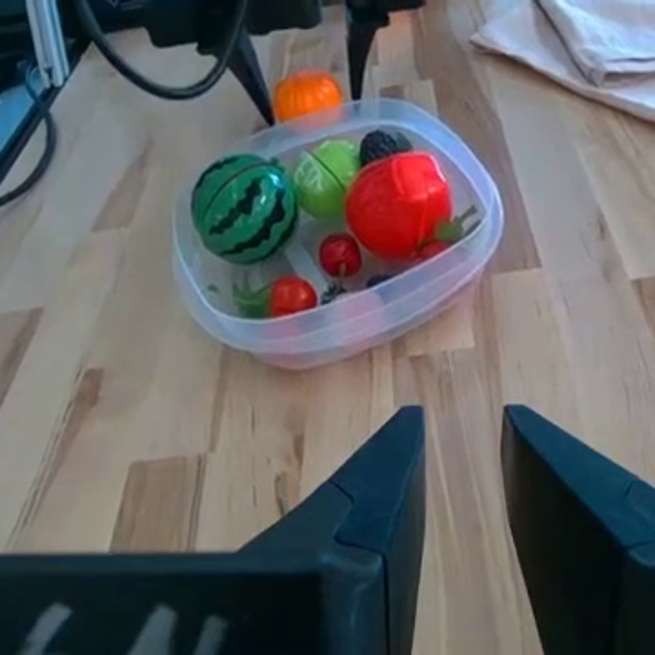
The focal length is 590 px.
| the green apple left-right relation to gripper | left |
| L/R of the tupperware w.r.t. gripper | left |
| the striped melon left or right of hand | left |
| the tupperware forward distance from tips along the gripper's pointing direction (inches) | 6 |
